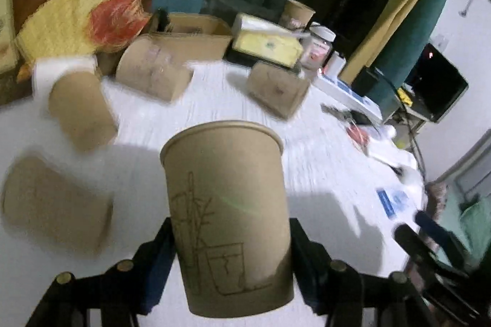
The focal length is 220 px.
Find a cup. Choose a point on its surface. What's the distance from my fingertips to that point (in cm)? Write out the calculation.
Where the fingertips would meet: at (229, 223), depth ≈ 13.1 cm
Cup: at (223, 169), depth ≈ 9.1 cm
Ahead = object depth - fingertip depth = 9.1 - 13.1 = -4.0 cm
Right of the fingertips ≈ -0.2 cm
Down from the fingertips ≈ -3.3 cm
Distance = √(ahead² + right² + down²) = √((-4.0)² + (-0.2)² + (-3.3)²) = 5.2 cm
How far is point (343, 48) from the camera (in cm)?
78.1
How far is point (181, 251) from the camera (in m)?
0.10
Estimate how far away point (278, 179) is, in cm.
10.1
